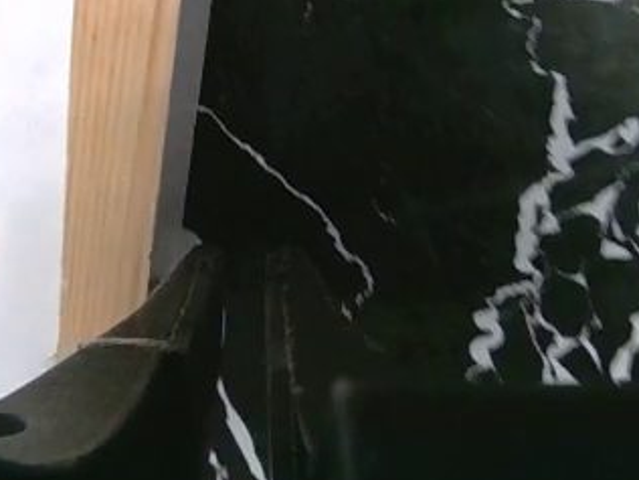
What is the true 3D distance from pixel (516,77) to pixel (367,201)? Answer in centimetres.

3

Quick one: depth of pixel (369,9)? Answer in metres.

0.13

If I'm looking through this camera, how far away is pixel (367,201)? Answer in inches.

6

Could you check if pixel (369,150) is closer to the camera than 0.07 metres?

no

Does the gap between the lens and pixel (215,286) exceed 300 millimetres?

no

